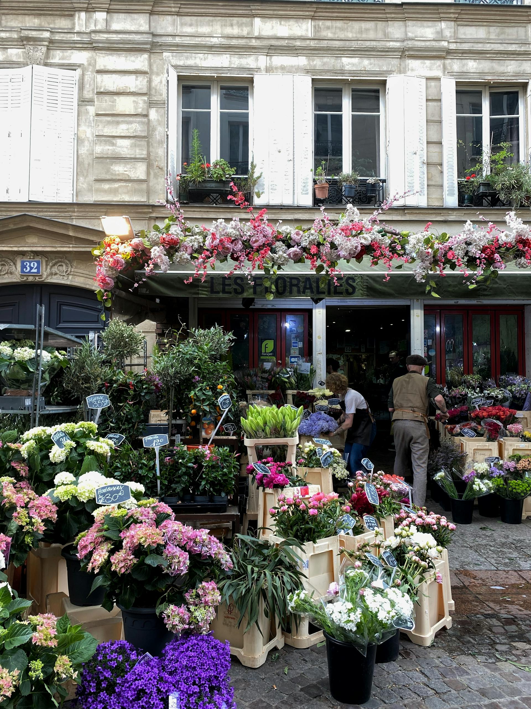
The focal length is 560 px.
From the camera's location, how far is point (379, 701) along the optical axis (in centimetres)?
299

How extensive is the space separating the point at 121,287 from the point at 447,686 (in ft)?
13.7

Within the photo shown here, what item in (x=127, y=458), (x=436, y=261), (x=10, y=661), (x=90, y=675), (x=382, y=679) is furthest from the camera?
(x=436, y=261)

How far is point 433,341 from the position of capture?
421 inches

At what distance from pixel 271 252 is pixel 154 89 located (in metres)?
5.86

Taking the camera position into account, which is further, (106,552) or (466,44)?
(466,44)

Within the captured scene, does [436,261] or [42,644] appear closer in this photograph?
[42,644]

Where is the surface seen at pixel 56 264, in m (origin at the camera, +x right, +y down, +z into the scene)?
(-3.43, -1.46, 9.09)

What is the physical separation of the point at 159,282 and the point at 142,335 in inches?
23.1

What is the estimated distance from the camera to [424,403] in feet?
21.6

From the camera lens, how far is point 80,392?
4445 mm

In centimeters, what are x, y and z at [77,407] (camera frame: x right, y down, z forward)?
(-153, 43, 450)

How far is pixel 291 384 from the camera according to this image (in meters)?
8.33

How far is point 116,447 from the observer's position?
4.21 metres

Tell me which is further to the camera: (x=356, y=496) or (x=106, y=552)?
(x=356, y=496)

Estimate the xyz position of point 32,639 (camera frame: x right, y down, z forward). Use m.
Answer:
(-0.87, 1.06, 2.07)

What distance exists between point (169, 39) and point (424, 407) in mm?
7489

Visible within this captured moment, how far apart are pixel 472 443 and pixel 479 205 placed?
15.5ft

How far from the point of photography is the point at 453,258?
17.1ft

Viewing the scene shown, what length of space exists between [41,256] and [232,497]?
6.38 metres

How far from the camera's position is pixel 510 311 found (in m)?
10.9

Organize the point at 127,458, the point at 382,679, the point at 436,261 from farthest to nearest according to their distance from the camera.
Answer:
the point at 436,261
the point at 127,458
the point at 382,679

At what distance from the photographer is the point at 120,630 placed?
10.00 ft
